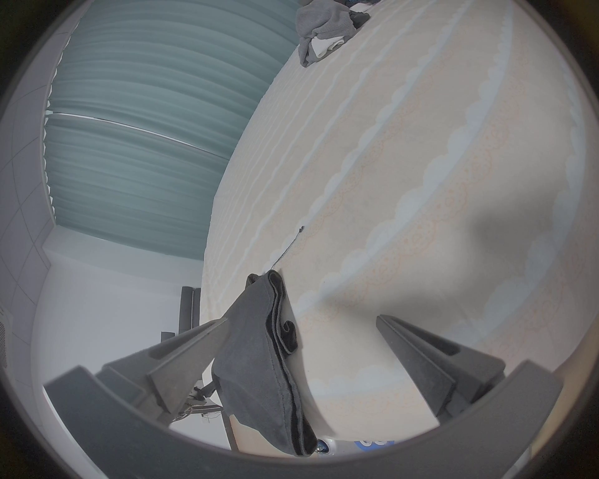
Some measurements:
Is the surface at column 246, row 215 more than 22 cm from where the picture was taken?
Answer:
yes
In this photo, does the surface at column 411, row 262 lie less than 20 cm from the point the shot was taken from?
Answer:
yes
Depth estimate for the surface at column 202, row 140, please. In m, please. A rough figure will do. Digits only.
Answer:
1.19
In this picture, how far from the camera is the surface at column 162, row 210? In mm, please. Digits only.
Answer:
1496
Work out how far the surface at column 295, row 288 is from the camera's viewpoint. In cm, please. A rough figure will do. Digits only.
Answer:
16
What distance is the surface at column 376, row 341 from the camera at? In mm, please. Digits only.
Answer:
86
